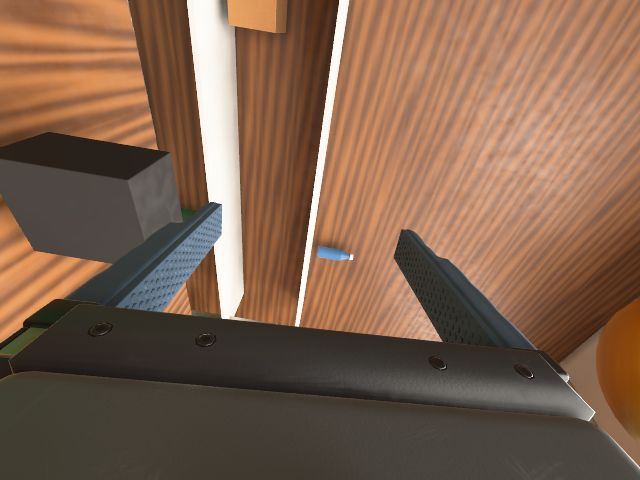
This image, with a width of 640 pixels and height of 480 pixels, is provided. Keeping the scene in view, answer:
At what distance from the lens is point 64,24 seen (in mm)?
552

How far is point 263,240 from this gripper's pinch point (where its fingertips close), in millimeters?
1320

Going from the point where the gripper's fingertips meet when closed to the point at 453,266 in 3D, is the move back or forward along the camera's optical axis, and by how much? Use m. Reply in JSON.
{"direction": "back", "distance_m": 0.049}

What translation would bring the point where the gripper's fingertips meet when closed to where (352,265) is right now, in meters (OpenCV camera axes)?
(0.181, 0.144, 1.331)

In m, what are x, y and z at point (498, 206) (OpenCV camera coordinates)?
(0.789, -0.148, 1.259)

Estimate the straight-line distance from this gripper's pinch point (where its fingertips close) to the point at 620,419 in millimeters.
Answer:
685

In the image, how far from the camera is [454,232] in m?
1.358

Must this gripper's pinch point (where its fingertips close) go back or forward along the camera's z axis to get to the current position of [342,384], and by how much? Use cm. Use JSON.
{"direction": "back", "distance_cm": 14.5}

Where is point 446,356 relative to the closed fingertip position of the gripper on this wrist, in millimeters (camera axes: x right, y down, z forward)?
(40, 37, -132)

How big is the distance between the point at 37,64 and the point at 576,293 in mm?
2197

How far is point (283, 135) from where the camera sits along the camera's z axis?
3.823 feet

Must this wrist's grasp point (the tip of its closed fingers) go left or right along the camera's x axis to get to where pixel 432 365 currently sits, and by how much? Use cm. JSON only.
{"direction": "right", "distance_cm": 3.4}

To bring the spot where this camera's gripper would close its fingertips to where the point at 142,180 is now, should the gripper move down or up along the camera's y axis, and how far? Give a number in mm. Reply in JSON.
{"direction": "up", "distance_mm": 86}

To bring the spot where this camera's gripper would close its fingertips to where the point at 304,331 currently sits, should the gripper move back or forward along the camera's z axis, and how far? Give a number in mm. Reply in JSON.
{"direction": "back", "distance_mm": 131}

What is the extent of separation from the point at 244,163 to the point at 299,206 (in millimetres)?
311

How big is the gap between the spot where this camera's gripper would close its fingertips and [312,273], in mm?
1407

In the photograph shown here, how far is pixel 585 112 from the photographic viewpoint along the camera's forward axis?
1017 mm

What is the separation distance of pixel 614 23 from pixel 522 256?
91.8cm

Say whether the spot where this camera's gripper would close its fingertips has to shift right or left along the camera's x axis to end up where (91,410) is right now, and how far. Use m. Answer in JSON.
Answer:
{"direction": "left", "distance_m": 0.034}

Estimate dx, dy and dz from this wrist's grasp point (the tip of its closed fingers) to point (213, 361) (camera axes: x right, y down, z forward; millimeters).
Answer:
(-18, 33, -145)
